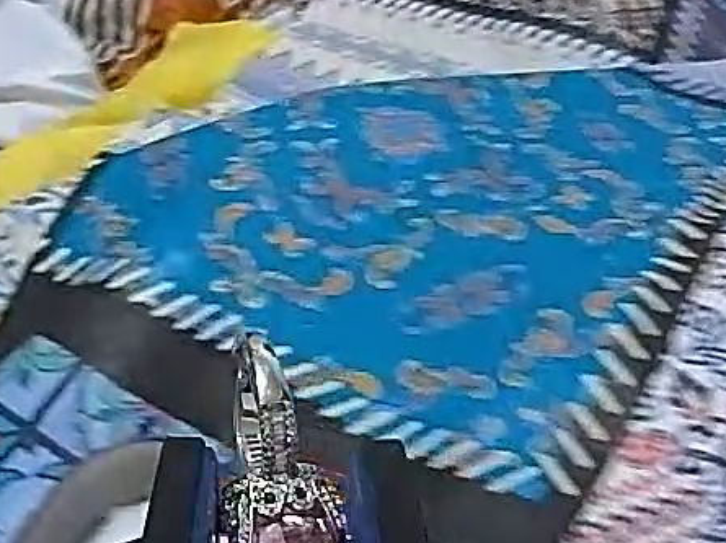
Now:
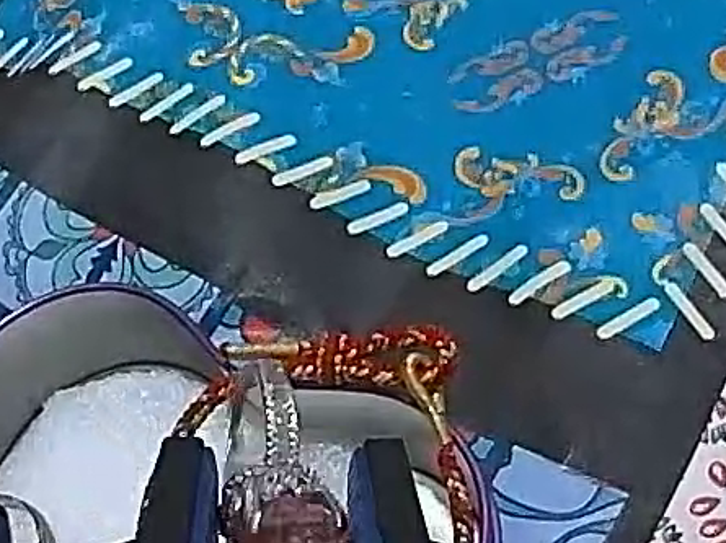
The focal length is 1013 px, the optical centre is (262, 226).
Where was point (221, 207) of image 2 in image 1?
[231, 395]
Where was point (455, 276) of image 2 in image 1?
[395, 448]
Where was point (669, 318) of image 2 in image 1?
[543, 480]
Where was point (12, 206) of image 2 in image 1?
[78, 382]
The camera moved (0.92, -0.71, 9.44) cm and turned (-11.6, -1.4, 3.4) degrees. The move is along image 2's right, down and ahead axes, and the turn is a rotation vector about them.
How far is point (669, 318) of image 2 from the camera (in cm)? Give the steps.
Match in image 1: (543, 480)
Lens distortion: too large to triangulate
Depth ≈ 18.9 cm
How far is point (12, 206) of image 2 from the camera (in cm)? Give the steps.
Match in image 1: (78, 382)
Lens distortion: small
Corrected for the turn = (78, 382) rotated by (11.6, 1.4, -3.4) degrees = (109, 185)
Disparity in x = 109 − 12 = 97 px
Pixels from centre = 109 − 262 = -153 px
Depth = (focal length × move right − pixels from centre × move ahead) / disparity = (1013 × 0.92 − (-153) × 9.44) / 97 = (931.96 − (-1444.32)) / 97 = 2376.28 / 97 = 24.5 cm
